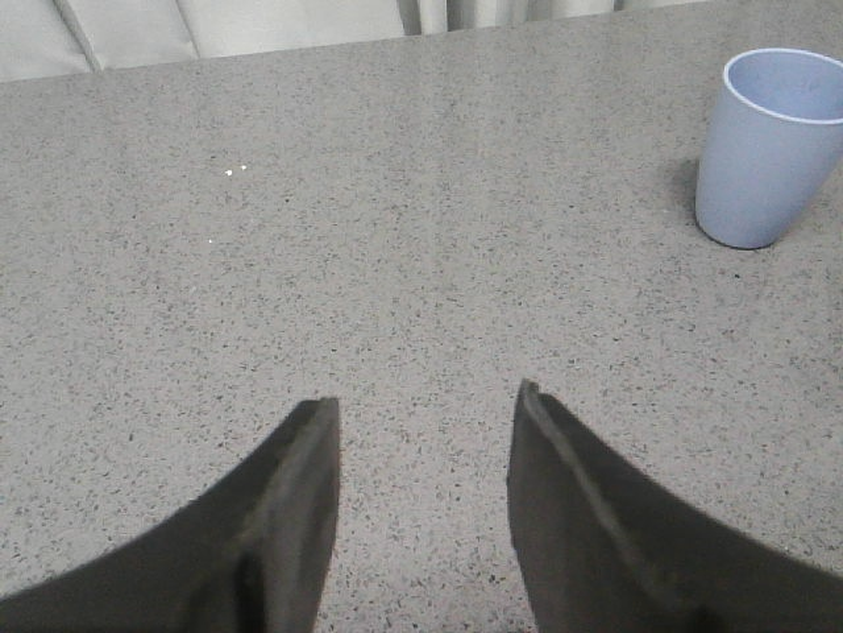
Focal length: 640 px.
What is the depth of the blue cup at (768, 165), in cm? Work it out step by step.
True span: about 12.1 cm
Opposite edges: (747, 248), (799, 49)
Span in the image = sqrt((799 - 747)^2 + (248 - 49)^2) = 206 px
Distance = focal length * true span / span in the image = 640 * 12.1 / 206 = 37.6 cm
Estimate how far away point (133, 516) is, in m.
0.316
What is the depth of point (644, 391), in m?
0.354
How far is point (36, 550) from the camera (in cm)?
30.6
